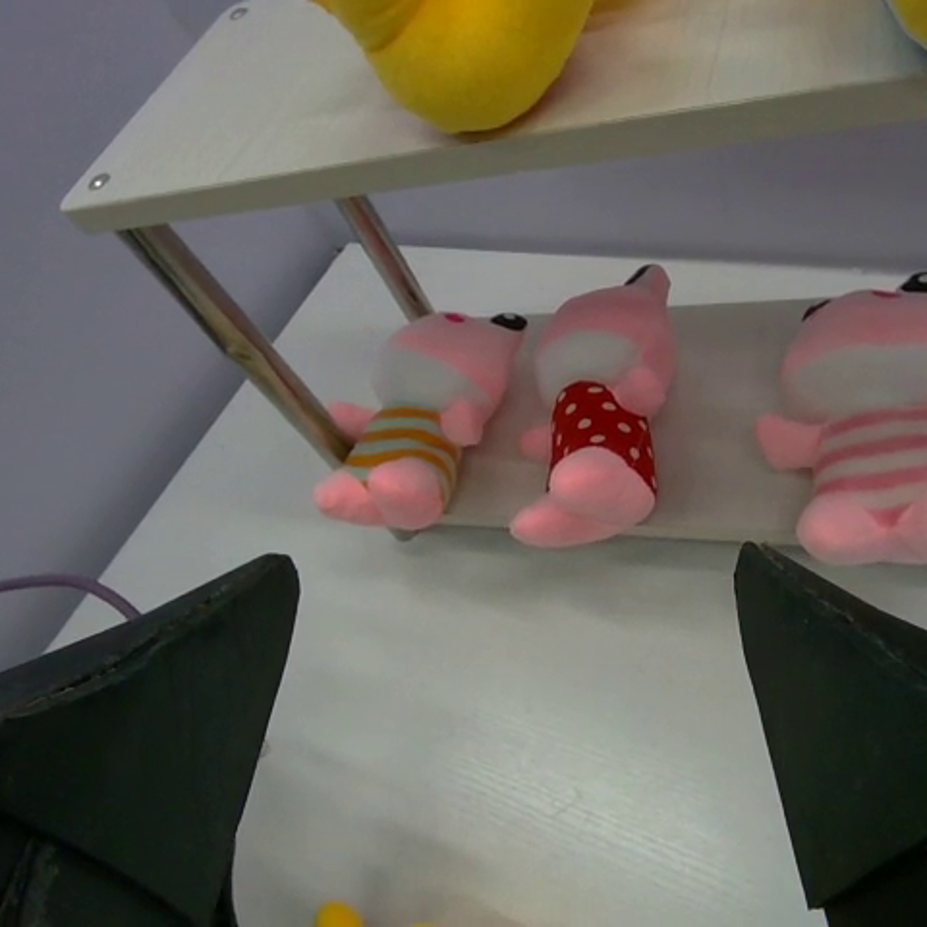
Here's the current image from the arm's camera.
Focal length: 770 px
How far laterally do the gripper fingers have to travel to be aligned with the striped pink toy at pixel x=887, y=385? Answer in a sentence. Centering the tool tip on the striped pink toy at pixel x=887, y=385 calls for a sideways translation of 195 millimeters to the right.
With 100 millimeters more along my pointing direction, would I still be short of the striped pink toy at pixel x=887, y=385? Answer yes or no. yes
